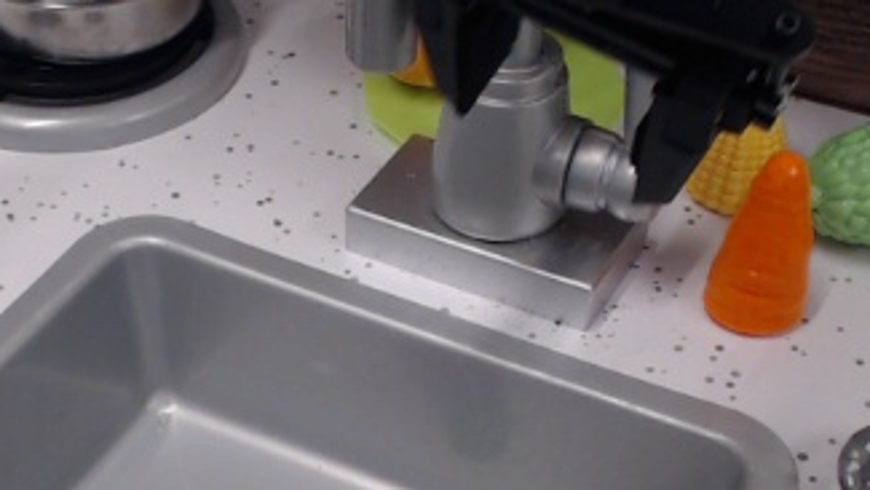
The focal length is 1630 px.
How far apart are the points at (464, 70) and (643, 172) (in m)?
0.052
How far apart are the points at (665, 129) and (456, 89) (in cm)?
6.1
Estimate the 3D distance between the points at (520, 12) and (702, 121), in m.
0.052
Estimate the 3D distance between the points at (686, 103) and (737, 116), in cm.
1.6
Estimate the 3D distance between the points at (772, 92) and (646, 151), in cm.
3.4
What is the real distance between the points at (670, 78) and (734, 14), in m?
0.021
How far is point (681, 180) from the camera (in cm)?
38.0
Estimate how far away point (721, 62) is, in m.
0.348
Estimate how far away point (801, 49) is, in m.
0.336
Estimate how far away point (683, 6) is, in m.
0.341
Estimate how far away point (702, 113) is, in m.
0.351
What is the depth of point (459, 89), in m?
0.403
